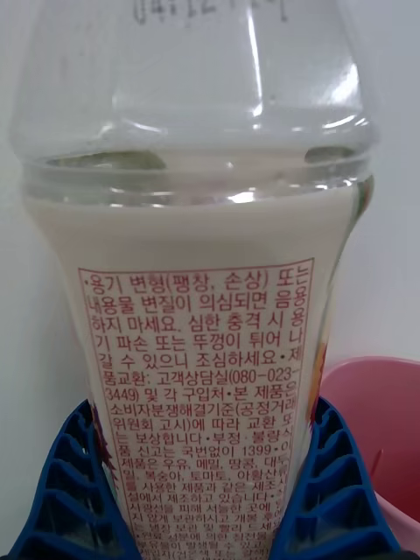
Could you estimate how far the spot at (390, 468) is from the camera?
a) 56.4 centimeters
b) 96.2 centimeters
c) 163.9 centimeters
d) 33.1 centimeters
d)

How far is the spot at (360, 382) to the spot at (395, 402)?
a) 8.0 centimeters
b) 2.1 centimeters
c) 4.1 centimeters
c)

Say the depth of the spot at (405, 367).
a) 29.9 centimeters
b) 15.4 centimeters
a)

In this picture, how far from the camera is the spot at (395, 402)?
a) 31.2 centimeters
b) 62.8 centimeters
a)

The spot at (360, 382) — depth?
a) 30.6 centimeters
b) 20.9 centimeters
a)

